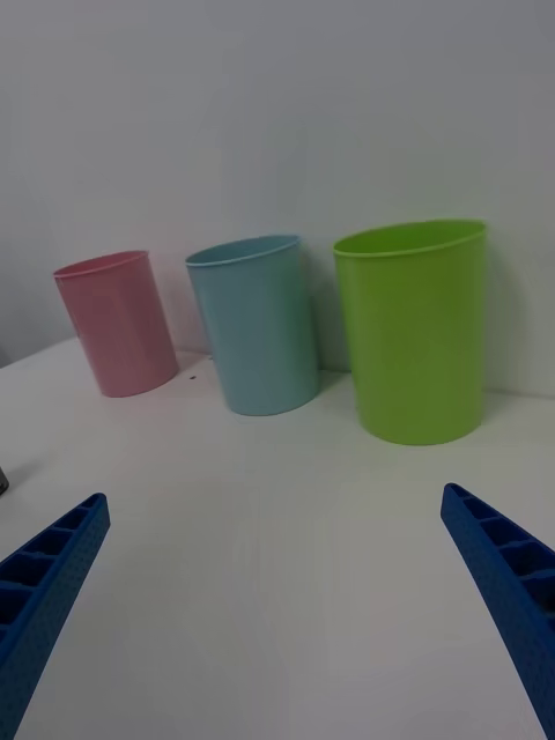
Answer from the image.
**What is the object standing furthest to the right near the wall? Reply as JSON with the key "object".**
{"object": "lime green bin"}

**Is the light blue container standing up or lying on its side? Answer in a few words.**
Standing upright

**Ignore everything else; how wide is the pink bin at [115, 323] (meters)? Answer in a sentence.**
From the image, the width of the pink bin at [115, 323] is estimated at 0.142 m.

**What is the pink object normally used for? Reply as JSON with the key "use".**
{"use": "holding rubbish or small items"}

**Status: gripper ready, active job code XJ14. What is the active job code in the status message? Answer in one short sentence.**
The active job code is XJ14.

